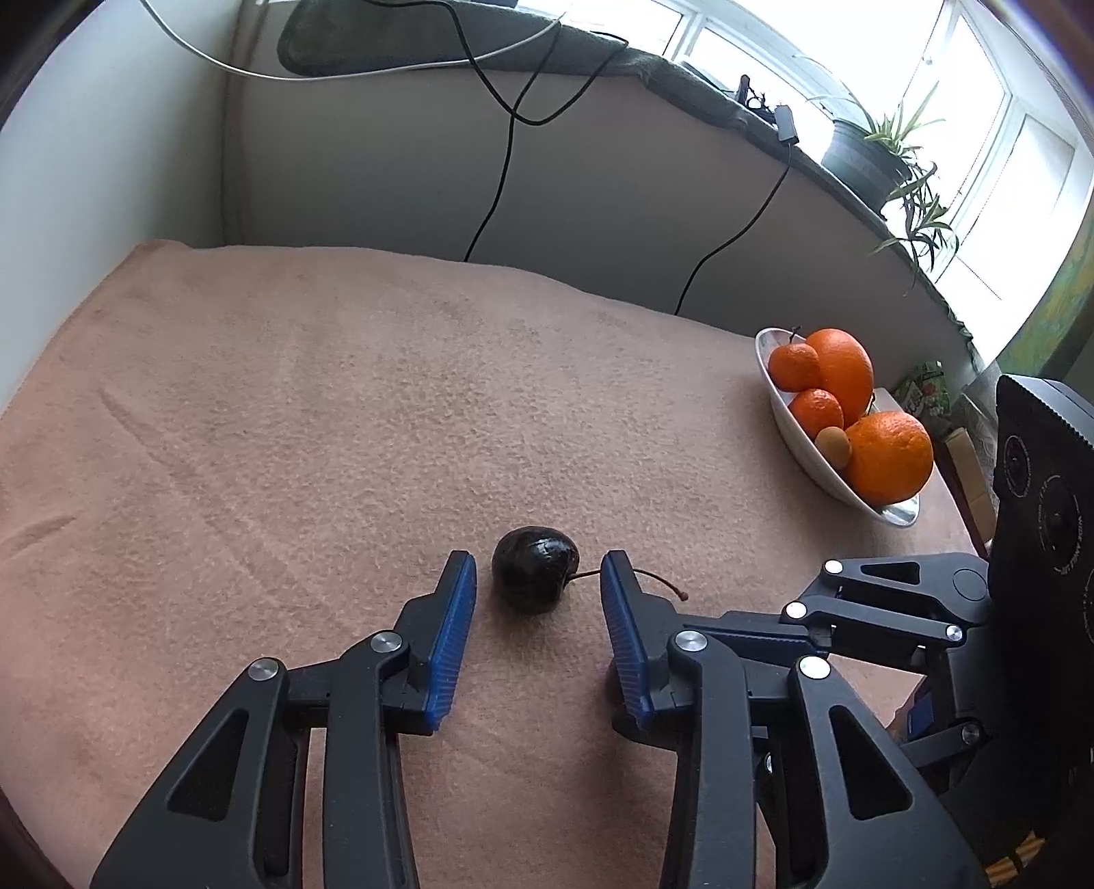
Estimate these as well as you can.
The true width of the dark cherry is 0.025 m.
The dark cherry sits 0.121 m from the camera.
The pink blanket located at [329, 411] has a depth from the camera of 0.149 m.
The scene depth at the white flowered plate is 0.203 m.
